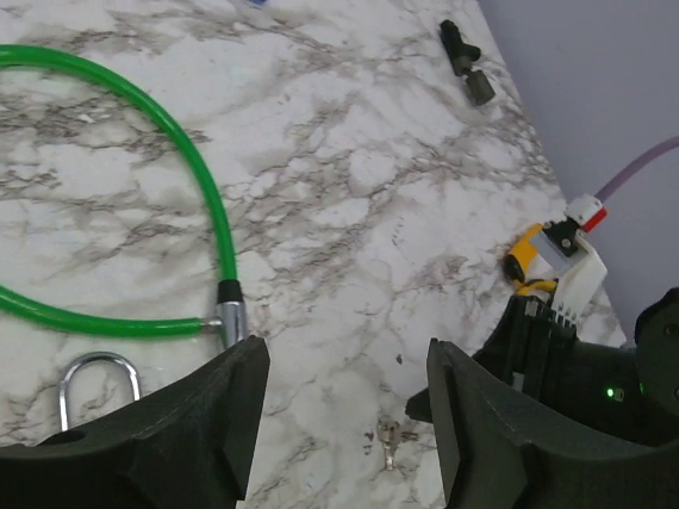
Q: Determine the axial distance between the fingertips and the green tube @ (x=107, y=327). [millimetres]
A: 92 millimeters
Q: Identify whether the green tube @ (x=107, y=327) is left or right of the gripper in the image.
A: Left
